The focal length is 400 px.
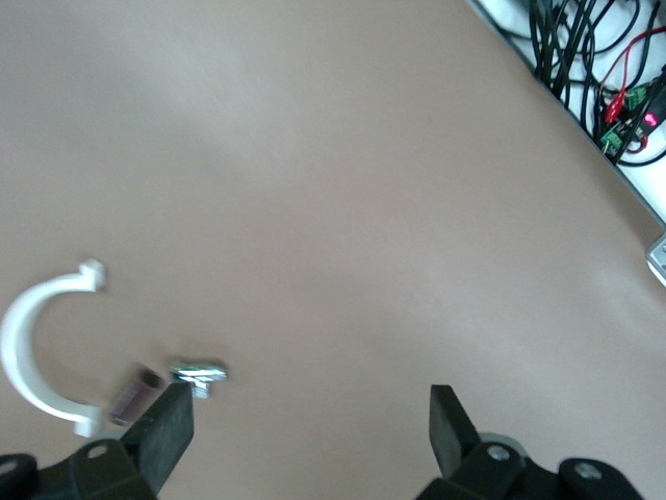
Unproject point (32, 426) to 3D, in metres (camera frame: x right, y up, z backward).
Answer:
(-0.358, -0.203, -0.473)

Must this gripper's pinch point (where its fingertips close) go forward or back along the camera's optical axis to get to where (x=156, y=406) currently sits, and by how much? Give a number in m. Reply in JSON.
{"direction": "back", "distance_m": 0.033}

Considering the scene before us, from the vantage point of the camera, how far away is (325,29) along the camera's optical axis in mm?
430

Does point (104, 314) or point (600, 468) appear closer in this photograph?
point (600, 468)

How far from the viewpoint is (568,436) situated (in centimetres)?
51.8

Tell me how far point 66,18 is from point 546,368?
2.204ft

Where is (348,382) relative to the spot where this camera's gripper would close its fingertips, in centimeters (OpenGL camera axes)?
(2.5, -9.3, -32.4)

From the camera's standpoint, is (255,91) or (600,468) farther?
(255,91)

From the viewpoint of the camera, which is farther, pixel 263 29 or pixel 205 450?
pixel 205 450

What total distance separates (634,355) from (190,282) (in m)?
0.554

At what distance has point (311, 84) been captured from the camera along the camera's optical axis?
0.437 m

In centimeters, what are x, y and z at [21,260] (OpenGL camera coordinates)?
(-35.1, -0.7, -44.5)

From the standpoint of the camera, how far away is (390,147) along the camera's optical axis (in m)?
0.452

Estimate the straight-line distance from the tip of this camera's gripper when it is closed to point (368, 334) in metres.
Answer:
0.323

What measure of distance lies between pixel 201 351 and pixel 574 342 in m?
0.457

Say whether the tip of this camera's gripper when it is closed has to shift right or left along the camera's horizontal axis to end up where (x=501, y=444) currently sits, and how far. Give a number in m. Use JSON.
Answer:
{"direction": "right", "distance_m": 0.055}

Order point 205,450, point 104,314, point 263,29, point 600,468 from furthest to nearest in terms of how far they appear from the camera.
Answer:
point 205,450, point 104,314, point 263,29, point 600,468

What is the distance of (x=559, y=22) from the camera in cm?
43.1

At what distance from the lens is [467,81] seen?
447 mm

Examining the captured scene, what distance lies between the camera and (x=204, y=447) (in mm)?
489

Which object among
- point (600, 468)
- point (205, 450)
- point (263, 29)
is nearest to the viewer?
point (600, 468)

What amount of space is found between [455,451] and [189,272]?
39.7 cm

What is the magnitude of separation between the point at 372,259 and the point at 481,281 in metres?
0.135

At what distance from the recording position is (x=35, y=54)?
41.6cm

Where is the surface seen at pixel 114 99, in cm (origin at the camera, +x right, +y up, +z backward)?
(-23.6, 16.5, -42.7)

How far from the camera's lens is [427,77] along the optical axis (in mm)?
444

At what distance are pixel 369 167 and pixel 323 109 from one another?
81mm
